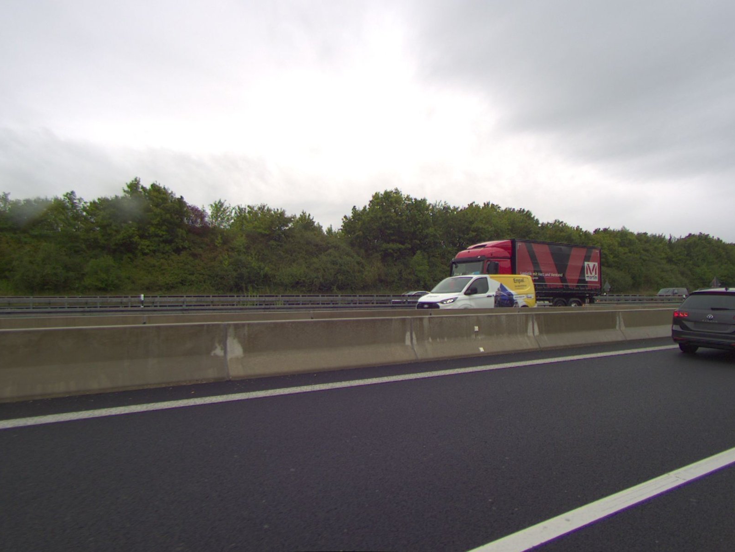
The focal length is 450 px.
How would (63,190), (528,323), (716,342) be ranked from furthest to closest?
(63,190), (528,323), (716,342)

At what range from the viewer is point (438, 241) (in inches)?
2460

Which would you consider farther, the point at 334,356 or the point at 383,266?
the point at 383,266

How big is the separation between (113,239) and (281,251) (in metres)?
17.3

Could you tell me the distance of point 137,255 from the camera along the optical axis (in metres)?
45.4

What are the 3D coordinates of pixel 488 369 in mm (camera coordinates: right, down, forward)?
(1991, 1491, 7587)

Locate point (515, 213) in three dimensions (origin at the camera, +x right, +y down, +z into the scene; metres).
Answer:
(23.85, -9.67, 74.28)

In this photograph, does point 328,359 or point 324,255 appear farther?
point 324,255

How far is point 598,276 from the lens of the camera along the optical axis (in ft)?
88.2

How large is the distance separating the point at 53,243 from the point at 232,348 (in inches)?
1747

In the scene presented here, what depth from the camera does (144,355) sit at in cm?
602

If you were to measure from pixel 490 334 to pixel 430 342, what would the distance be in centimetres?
169

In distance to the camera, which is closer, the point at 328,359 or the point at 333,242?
the point at 328,359

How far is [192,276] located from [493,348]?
41503mm

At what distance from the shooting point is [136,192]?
1807 inches

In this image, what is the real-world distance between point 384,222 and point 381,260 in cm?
475

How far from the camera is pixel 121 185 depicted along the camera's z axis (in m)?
47.3

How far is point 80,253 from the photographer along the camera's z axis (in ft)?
145

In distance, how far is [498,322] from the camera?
9903mm

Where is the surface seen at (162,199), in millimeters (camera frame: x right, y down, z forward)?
(-22290, -8011, 48240)

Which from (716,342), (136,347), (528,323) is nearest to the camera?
(136,347)

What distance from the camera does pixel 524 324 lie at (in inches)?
408

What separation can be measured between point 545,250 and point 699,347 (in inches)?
611
